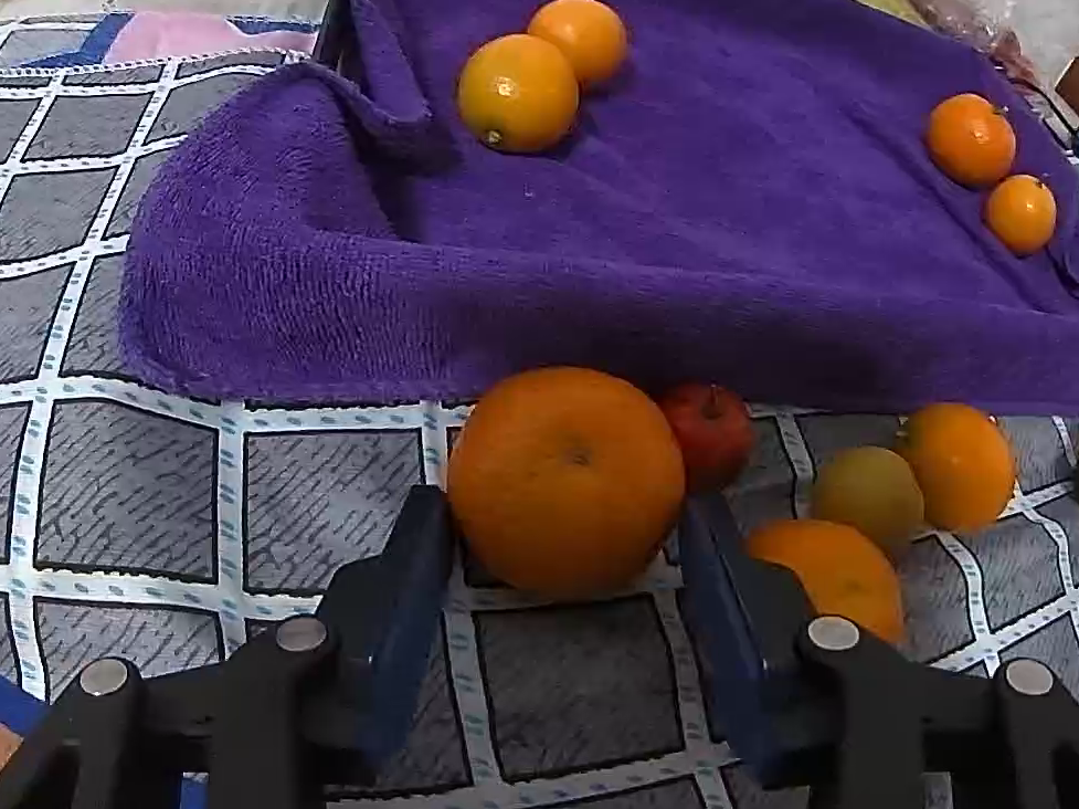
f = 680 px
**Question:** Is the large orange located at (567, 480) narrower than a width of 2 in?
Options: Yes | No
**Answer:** Yes

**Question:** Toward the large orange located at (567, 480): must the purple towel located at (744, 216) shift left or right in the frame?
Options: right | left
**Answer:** left

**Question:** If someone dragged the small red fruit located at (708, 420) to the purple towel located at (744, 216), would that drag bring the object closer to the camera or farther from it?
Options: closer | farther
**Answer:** farther

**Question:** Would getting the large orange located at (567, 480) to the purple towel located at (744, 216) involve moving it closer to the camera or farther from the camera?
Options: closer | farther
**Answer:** farther

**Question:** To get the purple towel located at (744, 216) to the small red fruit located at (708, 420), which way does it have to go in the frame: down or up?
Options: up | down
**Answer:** down

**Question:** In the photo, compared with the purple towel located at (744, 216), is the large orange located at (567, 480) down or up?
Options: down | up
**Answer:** down

